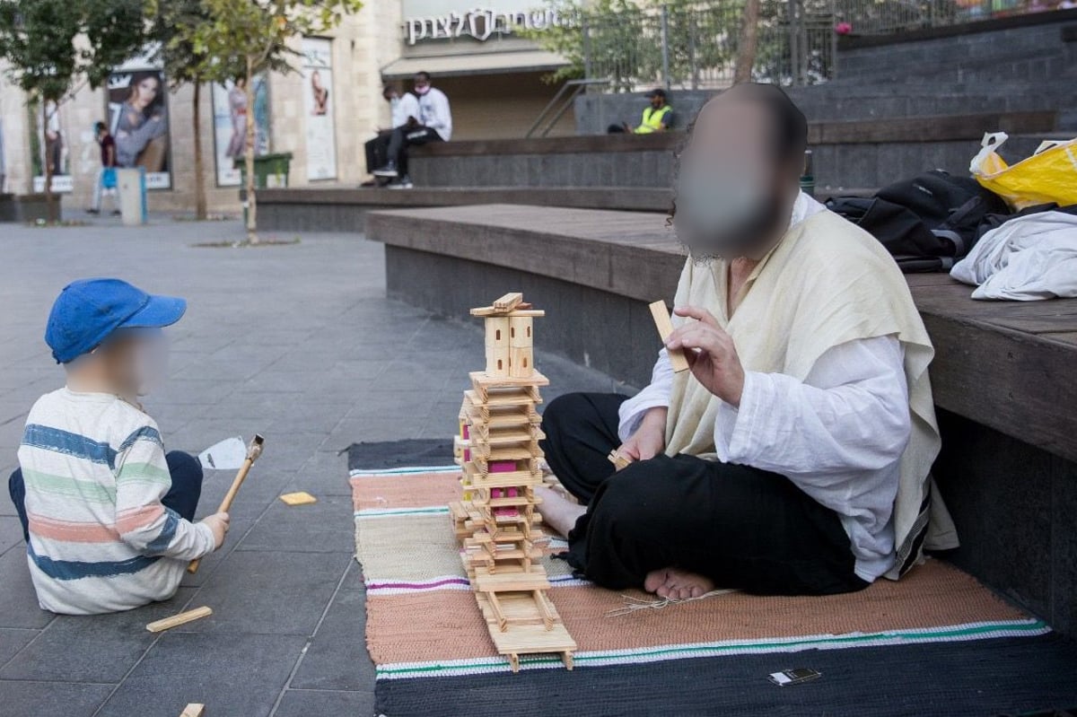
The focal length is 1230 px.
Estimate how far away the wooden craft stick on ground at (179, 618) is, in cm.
323.4
